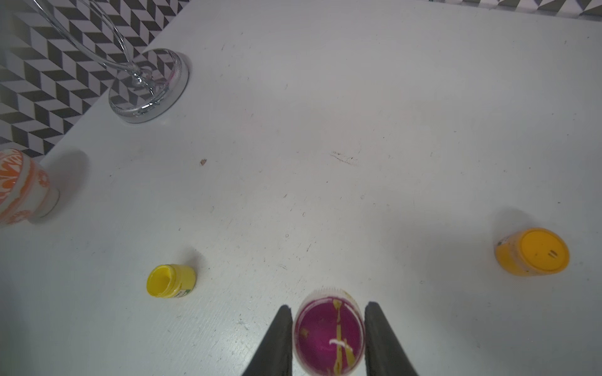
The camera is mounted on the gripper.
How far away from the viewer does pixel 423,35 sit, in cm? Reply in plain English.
From the viewpoint of this photo, pixel 423,35 is 32.1 centimeters away.
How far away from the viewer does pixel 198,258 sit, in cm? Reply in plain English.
From the viewpoint of this photo, pixel 198,258 is 25.1 centimeters away.
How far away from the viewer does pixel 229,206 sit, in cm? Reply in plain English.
From the viewpoint of this photo, pixel 229,206 is 27.0 centimeters away.
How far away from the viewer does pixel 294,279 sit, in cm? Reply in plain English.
From the viewpoint of this photo, pixel 294,279 is 22.3 centimeters away.
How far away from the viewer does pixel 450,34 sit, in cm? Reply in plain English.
From the viewpoint of this photo, pixel 450,34 is 31.3 centimeters away.
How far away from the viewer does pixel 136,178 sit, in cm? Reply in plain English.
From the viewpoint of this photo, pixel 136,178 is 31.9 centimeters away.
